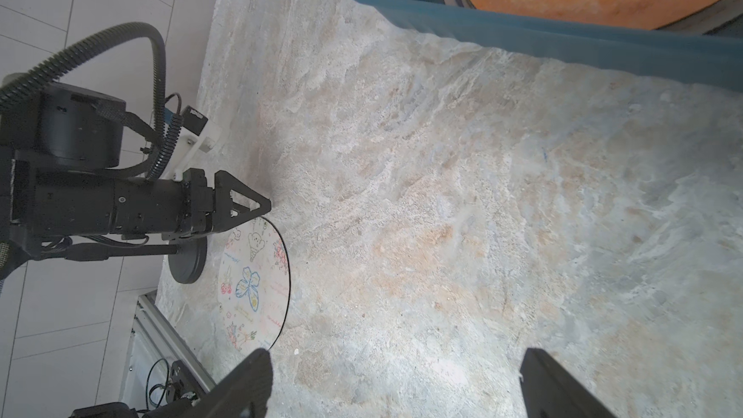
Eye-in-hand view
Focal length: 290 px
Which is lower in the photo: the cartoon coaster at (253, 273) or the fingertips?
The fingertips are lower in the photo.
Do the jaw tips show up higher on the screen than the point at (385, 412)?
Yes.
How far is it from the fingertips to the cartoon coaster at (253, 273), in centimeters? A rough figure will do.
The fingertips are 39 centimeters from the cartoon coaster at (253, 273).
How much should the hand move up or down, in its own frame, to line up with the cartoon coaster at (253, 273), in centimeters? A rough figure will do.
In the gripper's own frame, the vertical correction needed to align with the cartoon coaster at (253, 273) is 20 centimeters down.
